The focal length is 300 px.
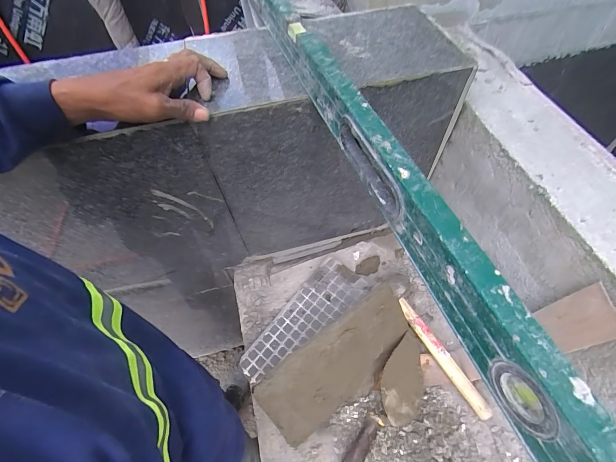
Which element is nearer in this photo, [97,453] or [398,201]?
[97,453]

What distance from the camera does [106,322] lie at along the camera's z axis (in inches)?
13.02

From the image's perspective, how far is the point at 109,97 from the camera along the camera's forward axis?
1.059 feet

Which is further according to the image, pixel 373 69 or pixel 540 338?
pixel 373 69

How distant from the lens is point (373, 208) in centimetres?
66.3

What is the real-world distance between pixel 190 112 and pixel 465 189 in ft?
1.539

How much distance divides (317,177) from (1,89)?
40.3cm

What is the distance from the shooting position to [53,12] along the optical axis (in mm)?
1262

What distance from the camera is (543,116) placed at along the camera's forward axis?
47.3cm

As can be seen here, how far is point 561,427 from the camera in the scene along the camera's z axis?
16.3cm

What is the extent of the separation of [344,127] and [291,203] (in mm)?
279

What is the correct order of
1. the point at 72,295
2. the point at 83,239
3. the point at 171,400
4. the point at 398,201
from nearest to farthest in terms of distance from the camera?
the point at 398,201, the point at 72,295, the point at 171,400, the point at 83,239

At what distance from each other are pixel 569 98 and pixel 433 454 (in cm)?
108.5

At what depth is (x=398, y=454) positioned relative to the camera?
0.531 meters

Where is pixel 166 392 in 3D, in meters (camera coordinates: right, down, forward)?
(-0.167, 0.190, 0.358)

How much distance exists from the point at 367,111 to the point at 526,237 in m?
0.323

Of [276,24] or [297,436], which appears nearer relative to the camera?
[276,24]

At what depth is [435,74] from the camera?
0.436 meters

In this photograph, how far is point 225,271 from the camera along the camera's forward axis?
726mm

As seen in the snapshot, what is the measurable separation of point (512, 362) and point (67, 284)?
37.6 centimetres

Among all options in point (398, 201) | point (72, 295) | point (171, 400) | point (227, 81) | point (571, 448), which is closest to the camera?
point (571, 448)

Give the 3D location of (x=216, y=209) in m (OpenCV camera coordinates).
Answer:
(-0.162, -0.038, 0.536)

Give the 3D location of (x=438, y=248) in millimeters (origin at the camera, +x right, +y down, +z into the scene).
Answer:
(96, 13, 223)
